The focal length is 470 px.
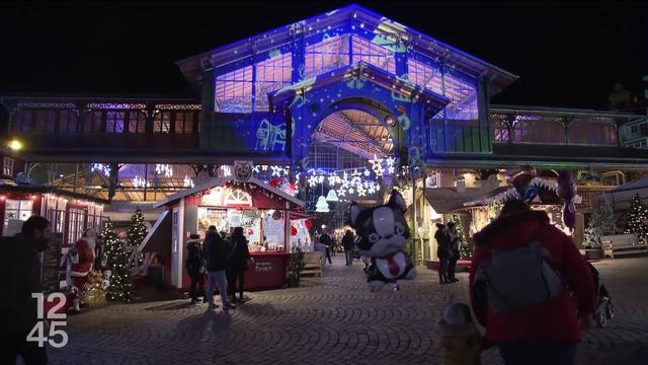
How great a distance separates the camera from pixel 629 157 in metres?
23.4

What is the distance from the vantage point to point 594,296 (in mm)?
3104

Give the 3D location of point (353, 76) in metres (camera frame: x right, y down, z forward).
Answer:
(1.29, -4.56, 20.22)

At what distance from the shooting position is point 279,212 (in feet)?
46.8

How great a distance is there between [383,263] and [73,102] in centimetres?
2095

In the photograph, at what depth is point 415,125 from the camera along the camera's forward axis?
69.0 feet

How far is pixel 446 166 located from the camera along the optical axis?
21594 mm

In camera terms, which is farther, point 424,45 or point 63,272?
point 424,45

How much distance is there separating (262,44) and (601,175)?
20233 mm

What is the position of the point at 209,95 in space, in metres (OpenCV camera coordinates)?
(-5.07, -3.82, 20.70)

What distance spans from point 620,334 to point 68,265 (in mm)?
10721

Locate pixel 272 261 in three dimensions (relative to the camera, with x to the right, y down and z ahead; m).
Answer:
(-1.51, 2.31, 13.83)

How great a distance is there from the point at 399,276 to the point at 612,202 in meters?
24.5

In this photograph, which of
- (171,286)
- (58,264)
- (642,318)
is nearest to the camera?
(642,318)

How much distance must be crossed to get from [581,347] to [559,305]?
13.6ft

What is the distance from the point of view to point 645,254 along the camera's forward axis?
20984 millimetres

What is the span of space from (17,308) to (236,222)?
10.3 meters

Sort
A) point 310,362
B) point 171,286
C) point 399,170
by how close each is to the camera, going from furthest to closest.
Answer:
point 399,170 → point 171,286 → point 310,362

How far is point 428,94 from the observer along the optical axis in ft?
66.3

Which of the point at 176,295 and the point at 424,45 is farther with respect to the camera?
the point at 424,45

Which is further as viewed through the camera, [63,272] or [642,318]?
[63,272]

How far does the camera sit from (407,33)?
2166 cm

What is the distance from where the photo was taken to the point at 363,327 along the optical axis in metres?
7.84
